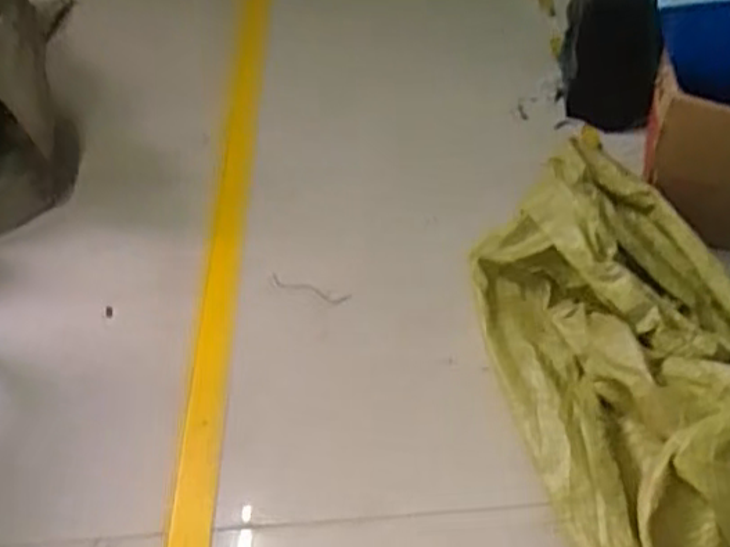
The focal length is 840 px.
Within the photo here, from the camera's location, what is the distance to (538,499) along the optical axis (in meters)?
1.19

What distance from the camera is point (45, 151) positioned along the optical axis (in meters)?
1.62

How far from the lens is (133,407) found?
1381 mm

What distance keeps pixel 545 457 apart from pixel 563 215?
16.85 inches

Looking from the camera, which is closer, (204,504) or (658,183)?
(204,504)

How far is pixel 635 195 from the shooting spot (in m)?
1.43

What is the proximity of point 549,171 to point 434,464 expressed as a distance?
23.50 inches

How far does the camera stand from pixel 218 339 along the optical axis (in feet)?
4.65

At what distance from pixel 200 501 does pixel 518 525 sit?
0.46 m

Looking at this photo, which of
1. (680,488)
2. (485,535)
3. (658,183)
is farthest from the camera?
(658,183)

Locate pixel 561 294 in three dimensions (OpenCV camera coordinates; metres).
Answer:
(0.332, 0.035, 1.379)

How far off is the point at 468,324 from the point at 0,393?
0.78m

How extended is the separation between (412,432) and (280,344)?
305 mm

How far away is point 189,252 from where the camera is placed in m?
1.53

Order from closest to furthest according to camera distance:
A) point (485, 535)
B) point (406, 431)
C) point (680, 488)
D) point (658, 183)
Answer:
point (680, 488)
point (485, 535)
point (406, 431)
point (658, 183)

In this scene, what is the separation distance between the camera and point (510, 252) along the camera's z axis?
1.43 m

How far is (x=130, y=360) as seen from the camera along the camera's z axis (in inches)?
56.63

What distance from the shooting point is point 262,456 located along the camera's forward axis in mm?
1391

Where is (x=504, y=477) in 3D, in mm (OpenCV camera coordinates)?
(215, 314, 1256)

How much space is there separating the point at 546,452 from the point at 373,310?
0.41 m

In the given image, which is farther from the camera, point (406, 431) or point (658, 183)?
point (658, 183)

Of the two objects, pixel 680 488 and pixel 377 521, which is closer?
pixel 680 488

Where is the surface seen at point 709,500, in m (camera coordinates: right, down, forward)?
(0.431, 0.285, 0.985)
